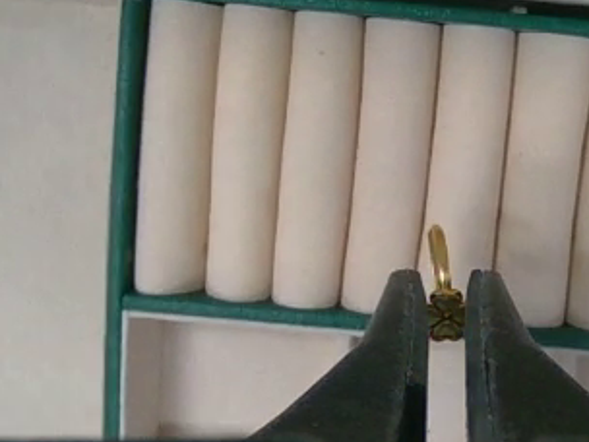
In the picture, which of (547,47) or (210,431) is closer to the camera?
(547,47)

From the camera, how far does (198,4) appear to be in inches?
7.01

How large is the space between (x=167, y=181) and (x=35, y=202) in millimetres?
38

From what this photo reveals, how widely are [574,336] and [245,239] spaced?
0.073 metres

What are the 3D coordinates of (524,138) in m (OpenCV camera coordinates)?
(0.048, -0.017, 0.170)

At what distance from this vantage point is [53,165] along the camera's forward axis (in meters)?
0.203

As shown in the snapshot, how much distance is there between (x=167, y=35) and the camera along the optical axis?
179 mm

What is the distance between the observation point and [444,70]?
0.561 ft

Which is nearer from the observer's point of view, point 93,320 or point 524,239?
point 524,239

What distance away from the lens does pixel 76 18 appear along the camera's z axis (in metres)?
0.195

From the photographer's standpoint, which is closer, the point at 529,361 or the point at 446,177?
the point at 529,361

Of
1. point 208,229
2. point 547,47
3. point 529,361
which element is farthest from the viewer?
point 208,229

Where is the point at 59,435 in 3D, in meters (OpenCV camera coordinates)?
(-0.054, 0.051, 0.214)

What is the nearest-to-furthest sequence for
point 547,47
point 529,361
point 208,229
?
point 529,361
point 547,47
point 208,229

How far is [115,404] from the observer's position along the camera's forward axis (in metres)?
0.193

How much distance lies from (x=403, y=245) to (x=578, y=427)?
0.102 meters

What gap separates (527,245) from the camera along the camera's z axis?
173 mm

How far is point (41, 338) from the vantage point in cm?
21.1

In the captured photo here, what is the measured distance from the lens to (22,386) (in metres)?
0.214

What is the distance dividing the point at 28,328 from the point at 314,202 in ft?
0.257

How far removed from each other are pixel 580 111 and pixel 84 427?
0.136m

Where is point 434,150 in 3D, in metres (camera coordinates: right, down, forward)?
(0.030, -0.015, 0.174)

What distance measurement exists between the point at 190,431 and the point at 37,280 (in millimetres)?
50
